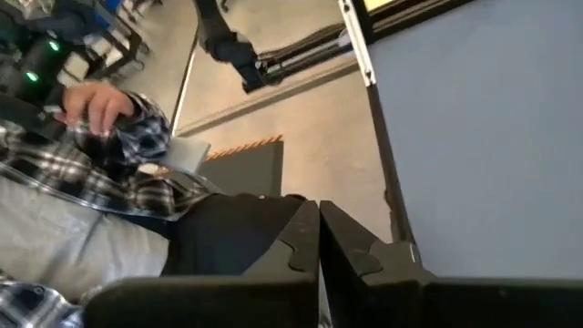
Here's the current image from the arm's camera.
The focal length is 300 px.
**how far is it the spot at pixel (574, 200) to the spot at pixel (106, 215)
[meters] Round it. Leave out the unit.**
0.78

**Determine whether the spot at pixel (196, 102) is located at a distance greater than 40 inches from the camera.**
yes

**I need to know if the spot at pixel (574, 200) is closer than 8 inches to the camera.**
no

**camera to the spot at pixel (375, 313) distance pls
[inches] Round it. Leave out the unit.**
2

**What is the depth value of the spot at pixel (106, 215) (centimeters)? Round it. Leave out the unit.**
64

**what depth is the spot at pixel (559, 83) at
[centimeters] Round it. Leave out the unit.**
37

